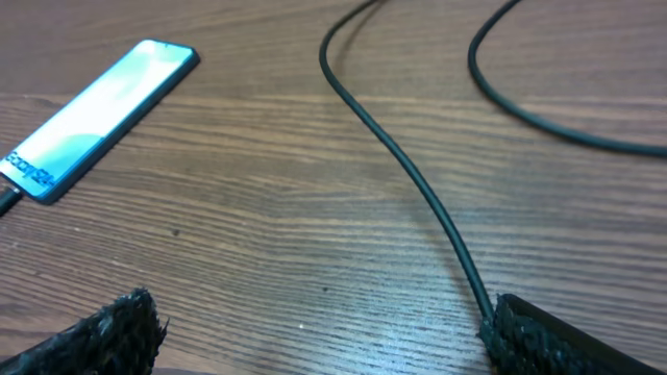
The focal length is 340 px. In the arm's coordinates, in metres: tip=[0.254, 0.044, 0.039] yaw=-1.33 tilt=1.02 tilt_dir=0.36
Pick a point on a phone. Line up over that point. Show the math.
Phone: at (60, 150)
Going straight down, the gripper lands at: (354, 340)
Error right in the image: about -0.209 m
Error up in the image: about 0.127 m
Image right, in the arm's axes = (cos(yaw), sin(yaw)) = (cos(-1.33), sin(-1.33)) = (0.238, -0.971)
Image up, in the arm's axes = (-sin(yaw), cos(yaw)) = (0.971, 0.238)
Move = error right * image right + error up * image up = -0.209 * (0.238, -0.971) + 0.127 * (0.971, 0.238) = (0.074, 0.233) m
Target = tip + move = (0.254, 0.044) + (0.074, 0.233) = (0.328, 0.277) m
Length of the move = sqrt(0.074^2 + 0.233^2) = 0.244 m
Lined up to begin with (within 0.02 m)? 0.244 >= 0.02, so no
